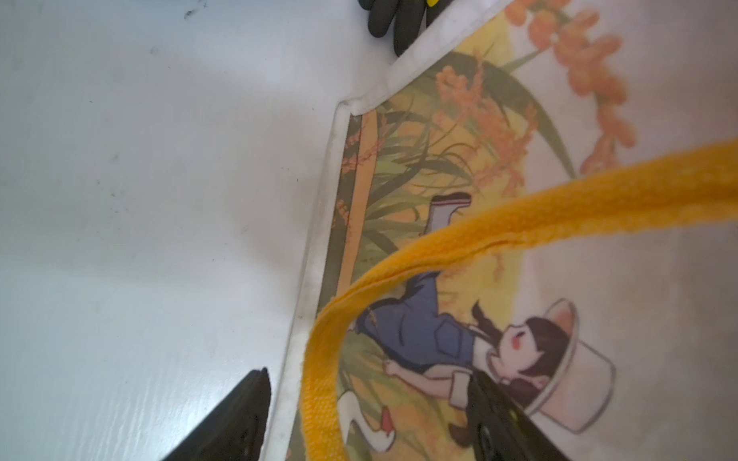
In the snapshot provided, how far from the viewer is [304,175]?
8.21 inches

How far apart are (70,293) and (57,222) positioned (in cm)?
3.8

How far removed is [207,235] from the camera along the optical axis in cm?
17.8

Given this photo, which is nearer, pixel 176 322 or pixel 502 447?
pixel 502 447

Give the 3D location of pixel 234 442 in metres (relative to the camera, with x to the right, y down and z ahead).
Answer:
(-0.037, 0.054, 0.072)

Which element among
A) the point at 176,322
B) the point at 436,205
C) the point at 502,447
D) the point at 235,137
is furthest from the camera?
the point at 235,137

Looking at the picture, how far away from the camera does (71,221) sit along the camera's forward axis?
15.2cm

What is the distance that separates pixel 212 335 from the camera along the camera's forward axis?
17.5 centimetres

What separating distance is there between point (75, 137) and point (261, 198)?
4.12 inches

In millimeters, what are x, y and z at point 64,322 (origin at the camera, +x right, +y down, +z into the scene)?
(-169, 48, 147)

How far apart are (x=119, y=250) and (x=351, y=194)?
147mm

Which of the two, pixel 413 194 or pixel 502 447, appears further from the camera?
pixel 413 194

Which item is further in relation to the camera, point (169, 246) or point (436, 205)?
point (169, 246)

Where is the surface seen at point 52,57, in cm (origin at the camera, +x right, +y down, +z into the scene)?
(-18.3, -9.3, 15.5)

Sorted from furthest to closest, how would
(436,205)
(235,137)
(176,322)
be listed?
(235,137) → (176,322) → (436,205)

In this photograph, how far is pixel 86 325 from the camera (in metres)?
0.151

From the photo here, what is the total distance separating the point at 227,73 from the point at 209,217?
9.8cm

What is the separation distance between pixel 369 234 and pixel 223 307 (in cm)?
10.8

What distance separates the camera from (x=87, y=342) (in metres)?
0.150

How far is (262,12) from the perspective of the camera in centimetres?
20.6

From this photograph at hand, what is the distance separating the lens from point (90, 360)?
0.492 feet

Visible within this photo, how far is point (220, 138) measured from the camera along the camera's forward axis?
7.35 inches

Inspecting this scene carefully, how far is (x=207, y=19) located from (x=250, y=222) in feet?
0.449
